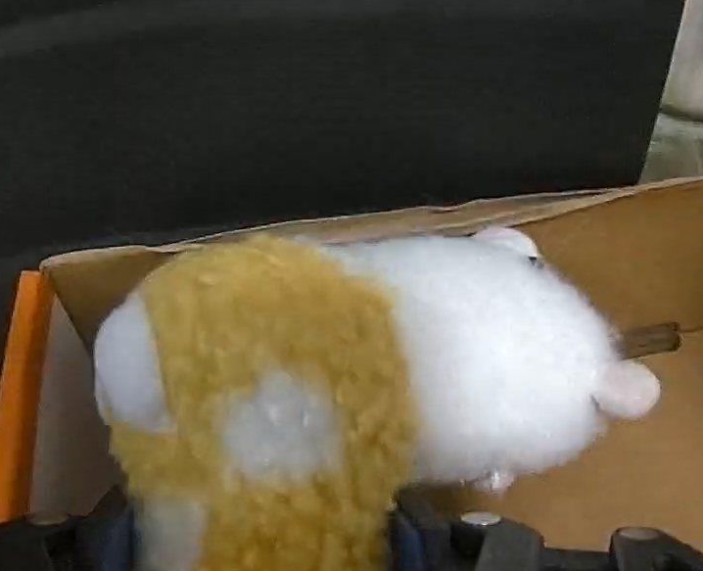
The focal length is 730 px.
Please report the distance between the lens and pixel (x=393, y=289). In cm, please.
about 14.0 cm
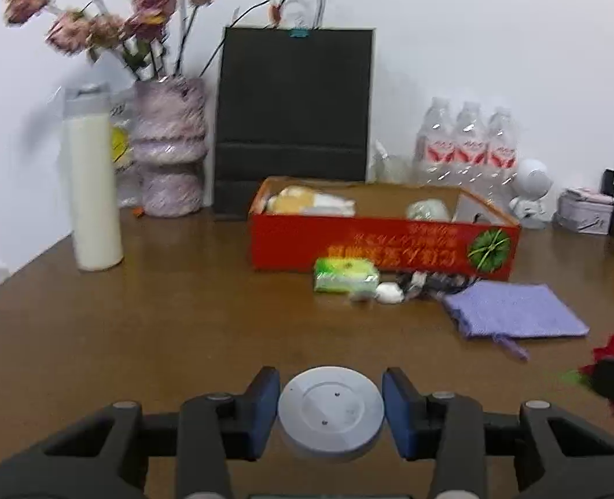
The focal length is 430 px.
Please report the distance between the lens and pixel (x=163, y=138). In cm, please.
about 67.3 cm
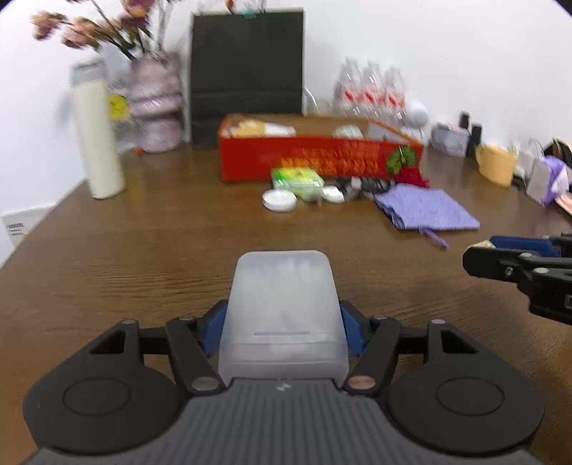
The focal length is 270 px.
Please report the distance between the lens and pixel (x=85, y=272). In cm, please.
about 21.9 cm
